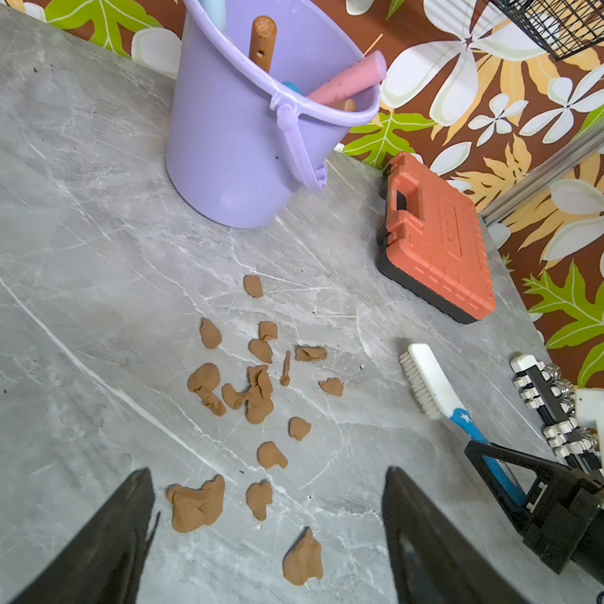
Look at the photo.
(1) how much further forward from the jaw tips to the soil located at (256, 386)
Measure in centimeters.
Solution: 19.2 cm
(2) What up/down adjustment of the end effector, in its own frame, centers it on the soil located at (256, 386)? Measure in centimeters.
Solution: Down by 12.9 cm
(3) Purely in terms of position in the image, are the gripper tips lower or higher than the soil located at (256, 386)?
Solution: Lower
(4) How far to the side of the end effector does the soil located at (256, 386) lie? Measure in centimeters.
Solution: Left by 0.9 cm
